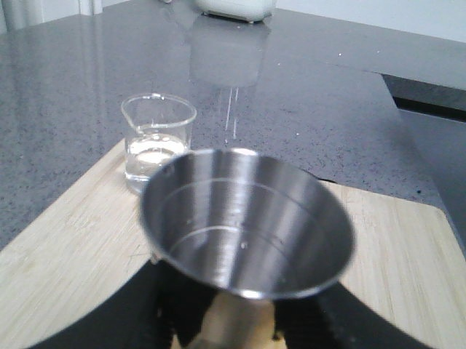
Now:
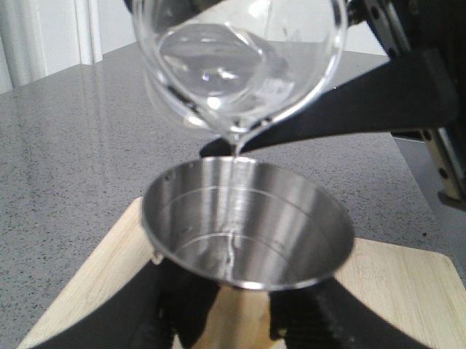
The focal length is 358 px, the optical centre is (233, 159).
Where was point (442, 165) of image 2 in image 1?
moved
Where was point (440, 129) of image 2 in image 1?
moved
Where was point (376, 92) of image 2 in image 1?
moved
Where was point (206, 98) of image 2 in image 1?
moved
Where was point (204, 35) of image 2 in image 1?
out of view
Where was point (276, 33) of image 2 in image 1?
out of view
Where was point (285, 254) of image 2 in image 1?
moved
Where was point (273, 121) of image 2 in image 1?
moved
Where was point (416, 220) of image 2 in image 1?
[412, 178]
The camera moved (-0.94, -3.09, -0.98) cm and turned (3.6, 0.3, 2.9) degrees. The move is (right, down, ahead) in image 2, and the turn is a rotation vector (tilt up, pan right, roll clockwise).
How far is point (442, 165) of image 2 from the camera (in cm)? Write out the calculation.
Same point in image 1: it moved, so can't triangulate
Depth ≈ 10.8 cm
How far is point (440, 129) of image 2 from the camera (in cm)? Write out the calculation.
Same point in image 1: it moved, so can't triangulate
Depth ≈ 9.9 cm
